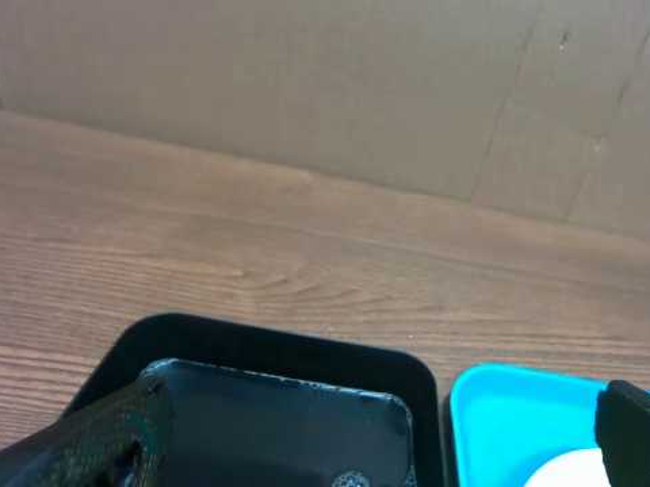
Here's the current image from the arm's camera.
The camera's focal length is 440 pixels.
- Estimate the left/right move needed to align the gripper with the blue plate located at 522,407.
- 10.0 cm right or so.
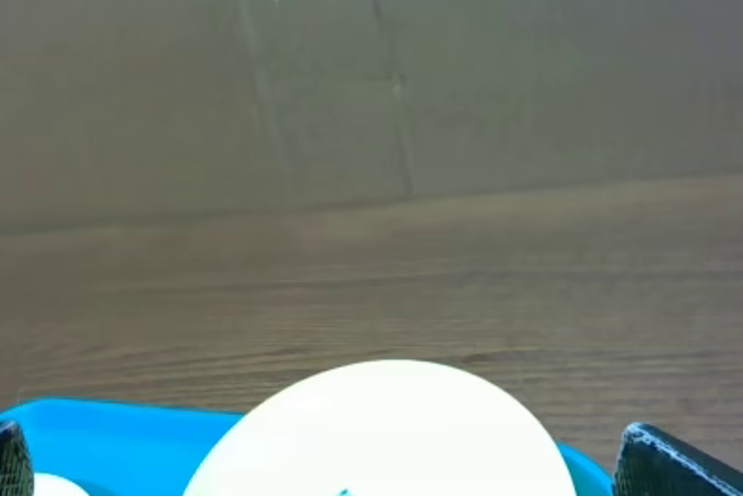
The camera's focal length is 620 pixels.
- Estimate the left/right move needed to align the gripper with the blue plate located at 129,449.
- 12.5 cm left or so.
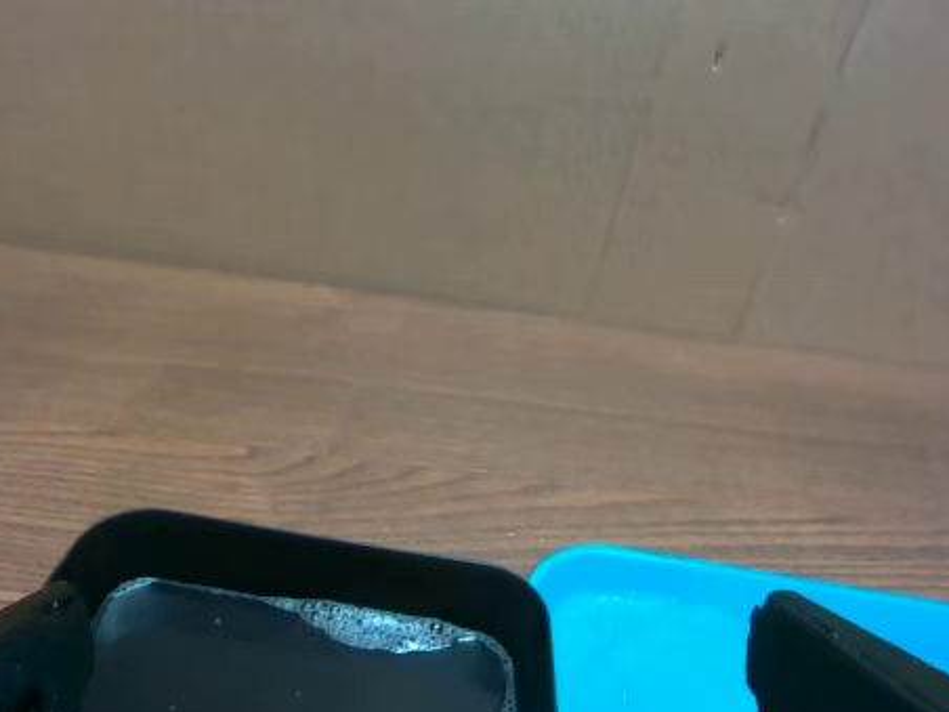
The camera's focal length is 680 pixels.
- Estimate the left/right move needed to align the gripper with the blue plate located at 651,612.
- 11.0 cm right or so.
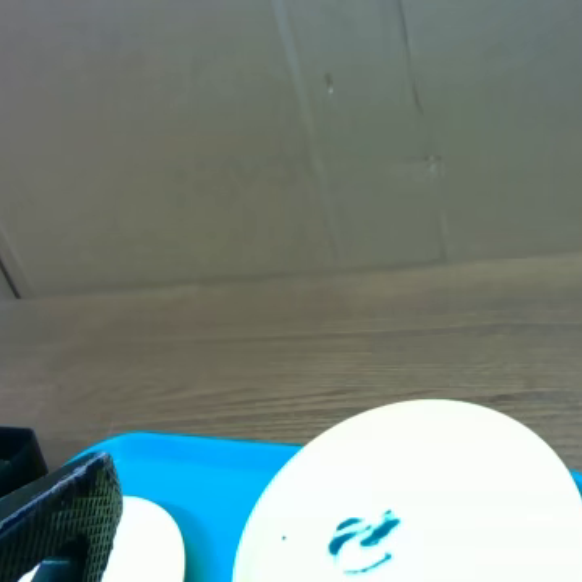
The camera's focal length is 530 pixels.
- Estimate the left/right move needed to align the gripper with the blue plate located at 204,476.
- 12.5 cm left or so.
